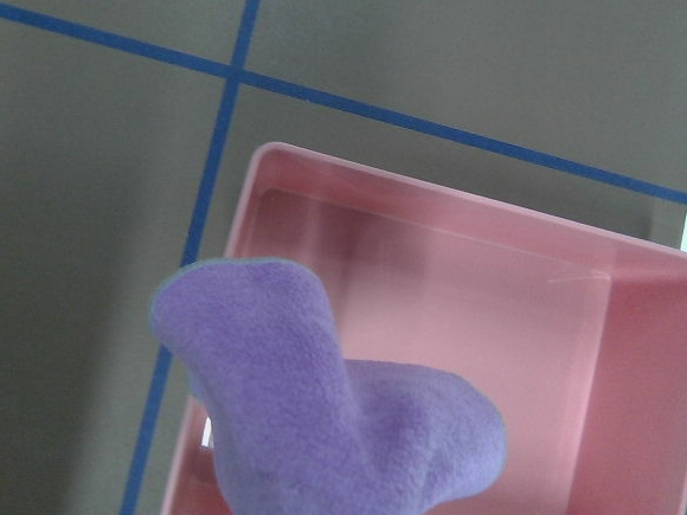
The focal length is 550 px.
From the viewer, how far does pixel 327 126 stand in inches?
16.41

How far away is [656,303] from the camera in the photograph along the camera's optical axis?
1.359 feet

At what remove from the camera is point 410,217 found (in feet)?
1.358

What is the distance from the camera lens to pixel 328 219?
41.3cm

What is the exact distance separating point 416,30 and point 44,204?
305 mm

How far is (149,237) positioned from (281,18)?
19.0 cm

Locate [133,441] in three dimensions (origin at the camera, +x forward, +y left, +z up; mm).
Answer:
(388, 149, -130)

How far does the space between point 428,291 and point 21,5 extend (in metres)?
0.357

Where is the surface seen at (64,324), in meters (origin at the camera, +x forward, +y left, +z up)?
(0.380, 0.194, -0.047)

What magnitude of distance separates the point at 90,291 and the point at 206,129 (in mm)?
142

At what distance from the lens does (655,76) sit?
0.474m

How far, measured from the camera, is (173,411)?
394mm

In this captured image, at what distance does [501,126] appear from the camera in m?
0.445

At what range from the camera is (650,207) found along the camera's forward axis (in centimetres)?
47.2

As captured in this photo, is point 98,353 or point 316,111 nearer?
point 98,353

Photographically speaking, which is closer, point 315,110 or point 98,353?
point 98,353

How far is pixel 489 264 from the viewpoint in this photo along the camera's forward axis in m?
0.438

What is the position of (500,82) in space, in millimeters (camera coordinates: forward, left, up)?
(445, -128, 143)

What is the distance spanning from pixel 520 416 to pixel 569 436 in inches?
1.88

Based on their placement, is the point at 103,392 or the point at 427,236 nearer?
the point at 103,392

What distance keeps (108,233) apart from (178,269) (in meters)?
0.054
